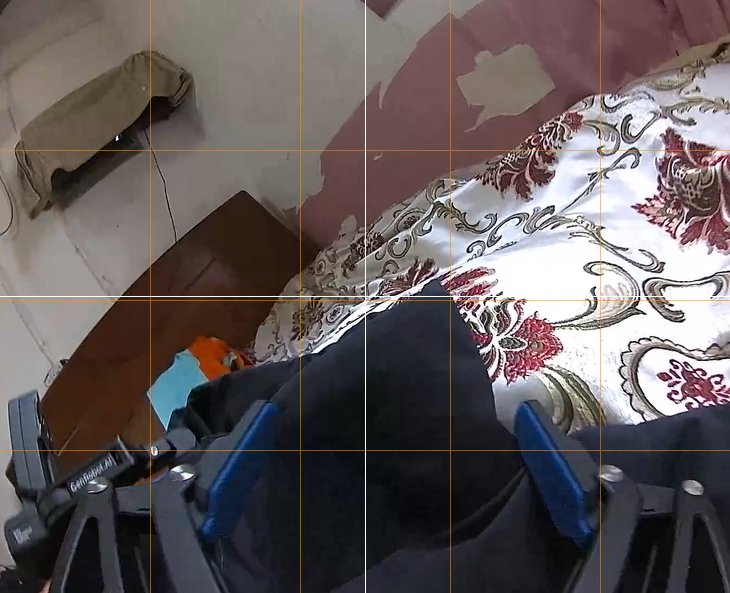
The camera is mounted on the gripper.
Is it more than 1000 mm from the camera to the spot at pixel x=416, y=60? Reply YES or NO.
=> NO
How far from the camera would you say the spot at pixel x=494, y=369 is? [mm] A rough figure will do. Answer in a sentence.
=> The spot at pixel x=494, y=369 lies at roughly 147 mm from the camera.
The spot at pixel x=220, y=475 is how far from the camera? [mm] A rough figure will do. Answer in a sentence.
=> The spot at pixel x=220, y=475 has a depth from the camera of 72 mm.
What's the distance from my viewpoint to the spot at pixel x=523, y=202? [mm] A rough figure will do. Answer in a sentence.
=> In camera coordinates, the spot at pixel x=523, y=202 has a depth of 388 mm.
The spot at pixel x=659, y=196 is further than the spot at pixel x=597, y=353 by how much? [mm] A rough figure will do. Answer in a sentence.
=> From the camera, the spot at pixel x=659, y=196 is more distant than the spot at pixel x=597, y=353 by 63 mm.
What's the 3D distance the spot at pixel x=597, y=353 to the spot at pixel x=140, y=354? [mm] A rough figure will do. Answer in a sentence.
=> The vector from the spot at pixel x=597, y=353 to the spot at pixel x=140, y=354 has a length of 1114 mm.
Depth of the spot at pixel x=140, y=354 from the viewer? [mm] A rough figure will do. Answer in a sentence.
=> From the viewpoint of this photo, the spot at pixel x=140, y=354 is 868 mm away.
